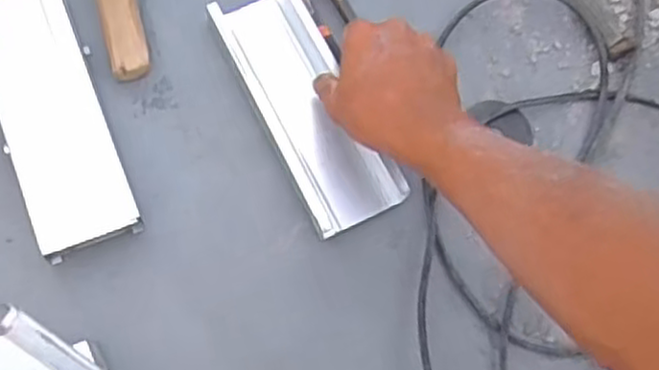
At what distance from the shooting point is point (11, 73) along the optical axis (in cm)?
58.3

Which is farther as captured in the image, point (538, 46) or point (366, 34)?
point (538, 46)

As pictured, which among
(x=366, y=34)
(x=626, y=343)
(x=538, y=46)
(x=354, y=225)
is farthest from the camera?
(x=538, y=46)

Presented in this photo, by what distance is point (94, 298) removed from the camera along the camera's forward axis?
1.879 feet

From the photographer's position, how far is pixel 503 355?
57.8cm

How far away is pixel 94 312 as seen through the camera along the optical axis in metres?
0.57

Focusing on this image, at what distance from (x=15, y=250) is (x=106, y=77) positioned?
6.44 inches

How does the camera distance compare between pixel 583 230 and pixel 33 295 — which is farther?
pixel 33 295

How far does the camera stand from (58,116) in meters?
0.57

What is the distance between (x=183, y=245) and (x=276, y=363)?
0.392 feet

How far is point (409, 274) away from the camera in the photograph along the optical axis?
595 mm

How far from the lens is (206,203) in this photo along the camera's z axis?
59.4 cm

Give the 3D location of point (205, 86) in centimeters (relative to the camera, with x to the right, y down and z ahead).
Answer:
(-10.8, -8.5, 62.9)

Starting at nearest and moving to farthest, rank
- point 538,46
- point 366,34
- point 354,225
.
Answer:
point 366,34, point 354,225, point 538,46

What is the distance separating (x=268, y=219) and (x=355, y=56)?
0.15 meters

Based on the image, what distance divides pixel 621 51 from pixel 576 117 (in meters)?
0.07

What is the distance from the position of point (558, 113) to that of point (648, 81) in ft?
0.29

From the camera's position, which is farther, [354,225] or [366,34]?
[354,225]

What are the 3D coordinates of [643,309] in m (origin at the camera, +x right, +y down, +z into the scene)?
(0.135, 0.053, 0.322)

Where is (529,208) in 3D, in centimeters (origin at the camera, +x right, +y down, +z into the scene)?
(10.3, 1.2, 38.3)

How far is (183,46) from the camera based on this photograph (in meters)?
0.64

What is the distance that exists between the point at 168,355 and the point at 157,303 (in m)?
0.04

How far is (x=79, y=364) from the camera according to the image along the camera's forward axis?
324 mm
